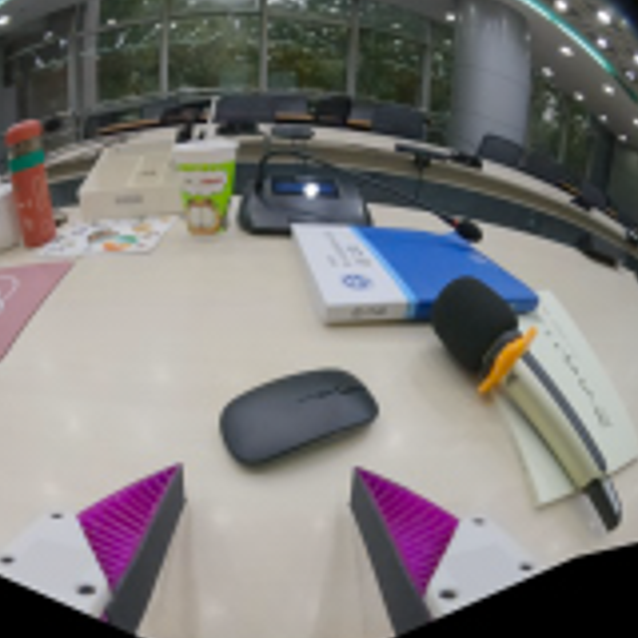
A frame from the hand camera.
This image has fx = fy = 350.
Query: nearer the camera? the point at <356, 317> or the point at <85, 109>
Result: the point at <356, 317>
Query: Tell me how far into the scene the point at <309, 480> sits, measured from the camera. (Unit: meters)
Result: around 0.205 m
Query: From this vantage point, how far off is the point at <109, 448>? (Unit: meters)
Result: around 0.195 m
Query: How far off is the point at <340, 281> from whoever took this picture? (Unit: meters)
Result: around 0.358 m
